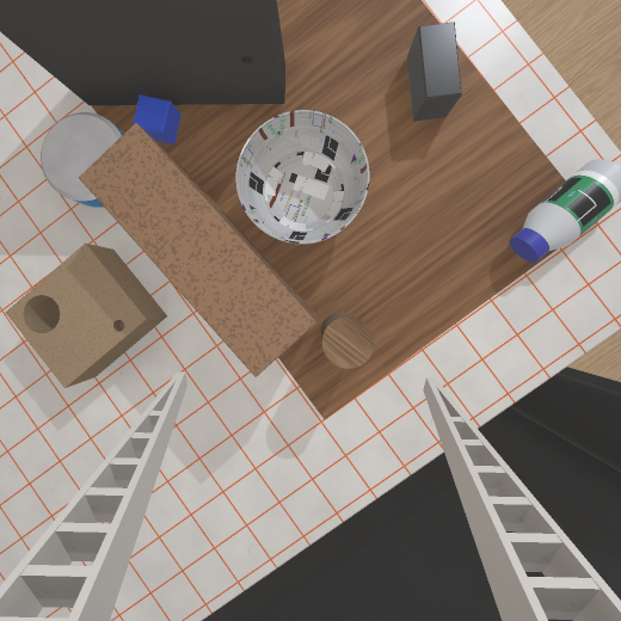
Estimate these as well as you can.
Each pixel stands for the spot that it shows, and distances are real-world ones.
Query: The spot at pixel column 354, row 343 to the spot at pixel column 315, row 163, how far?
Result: 0.187 m
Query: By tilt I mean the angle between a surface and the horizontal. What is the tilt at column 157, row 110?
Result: 0 deg
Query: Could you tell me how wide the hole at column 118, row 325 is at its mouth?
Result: 0.011 m
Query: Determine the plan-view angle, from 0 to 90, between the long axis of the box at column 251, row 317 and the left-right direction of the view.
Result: 48 deg
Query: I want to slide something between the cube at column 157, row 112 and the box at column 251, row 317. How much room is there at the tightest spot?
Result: 0.028 m
